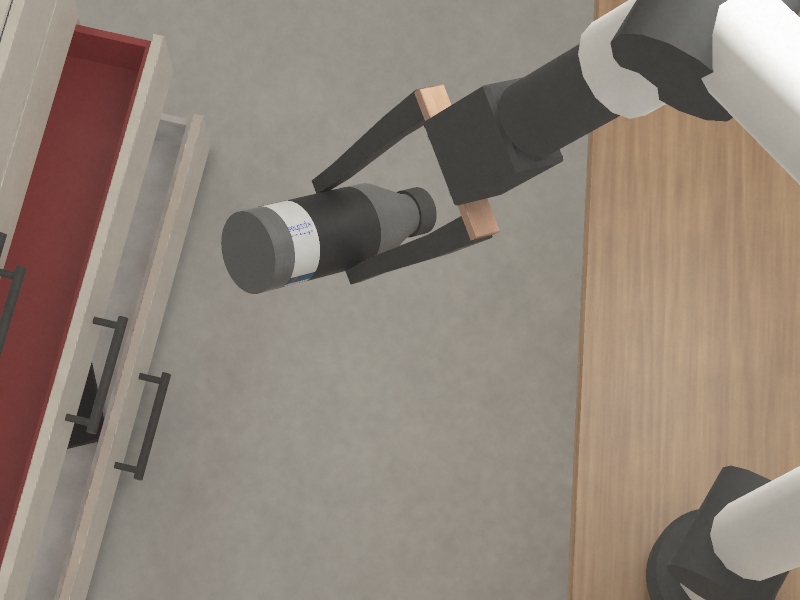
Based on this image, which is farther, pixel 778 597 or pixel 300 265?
pixel 778 597

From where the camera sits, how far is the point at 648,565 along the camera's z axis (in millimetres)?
1617

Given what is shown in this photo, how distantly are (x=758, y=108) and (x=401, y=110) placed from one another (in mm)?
292

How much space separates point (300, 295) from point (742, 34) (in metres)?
1.624

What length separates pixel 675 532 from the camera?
160.7cm

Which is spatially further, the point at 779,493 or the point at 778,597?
the point at 778,597

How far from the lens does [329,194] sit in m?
1.325

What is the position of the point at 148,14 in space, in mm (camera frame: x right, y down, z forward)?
(-313, -355, 2732)

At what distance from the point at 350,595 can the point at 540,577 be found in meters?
0.221

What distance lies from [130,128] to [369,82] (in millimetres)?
465

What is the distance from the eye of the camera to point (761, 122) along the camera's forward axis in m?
1.026

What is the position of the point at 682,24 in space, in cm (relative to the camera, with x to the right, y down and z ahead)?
(13.6, -13.2, 105.5)

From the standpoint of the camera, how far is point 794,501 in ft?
4.095

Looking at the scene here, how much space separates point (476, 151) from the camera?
1.209 metres

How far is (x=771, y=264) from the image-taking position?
1698 mm

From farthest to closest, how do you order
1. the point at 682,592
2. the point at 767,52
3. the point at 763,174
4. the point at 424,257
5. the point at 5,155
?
the point at 5,155
the point at 763,174
the point at 682,592
the point at 424,257
the point at 767,52

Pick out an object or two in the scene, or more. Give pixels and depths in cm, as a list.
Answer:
- bottle [320,234]: 129.8 cm

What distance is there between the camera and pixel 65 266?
2.392 m
